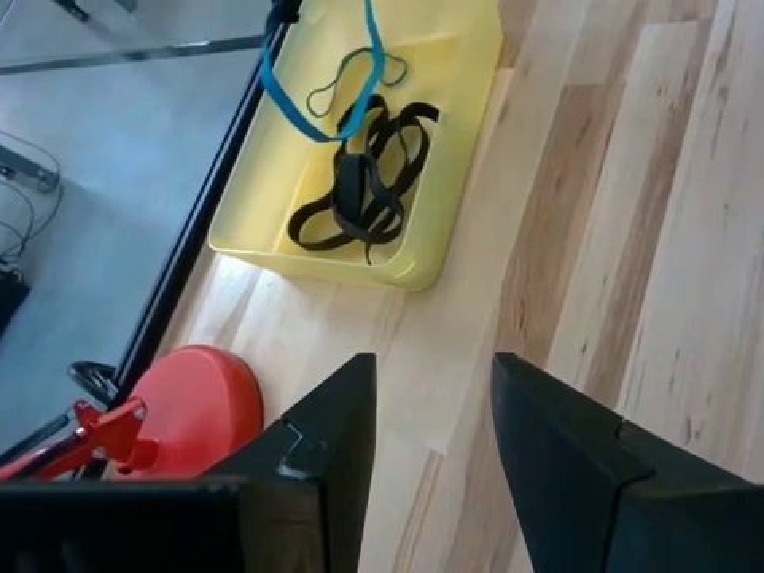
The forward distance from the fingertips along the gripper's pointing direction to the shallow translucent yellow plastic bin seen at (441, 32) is 40.9 centimeters.
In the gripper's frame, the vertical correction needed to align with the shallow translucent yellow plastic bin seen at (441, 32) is 11.5 centimeters up.
